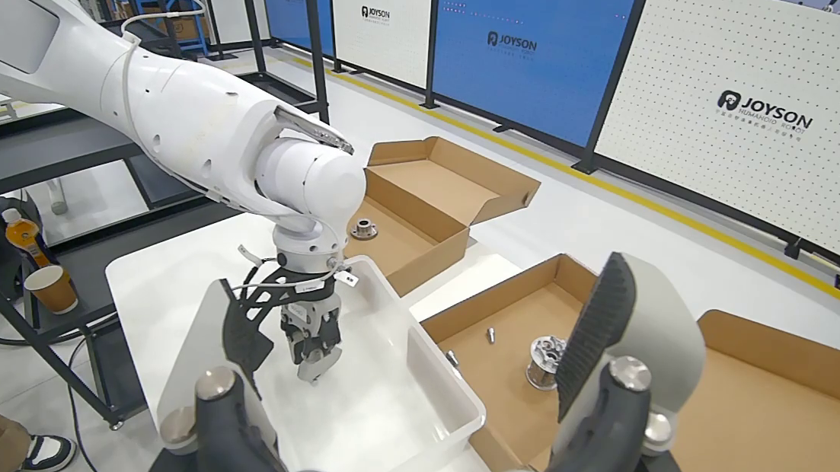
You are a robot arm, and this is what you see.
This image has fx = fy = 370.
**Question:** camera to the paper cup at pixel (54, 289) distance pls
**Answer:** approx. 72.6 cm

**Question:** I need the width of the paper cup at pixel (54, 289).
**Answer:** approx. 10.7 cm

